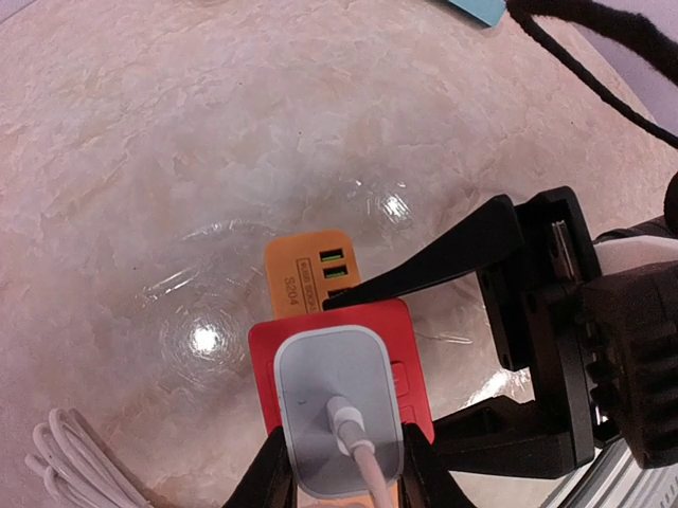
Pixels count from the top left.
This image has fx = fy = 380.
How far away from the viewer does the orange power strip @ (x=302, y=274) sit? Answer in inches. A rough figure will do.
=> The camera is 6 in from the orange power strip @ (x=302, y=274).
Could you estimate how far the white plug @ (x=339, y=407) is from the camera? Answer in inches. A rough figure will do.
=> Looks like 3 in.
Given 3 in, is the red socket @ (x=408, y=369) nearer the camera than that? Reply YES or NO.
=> NO
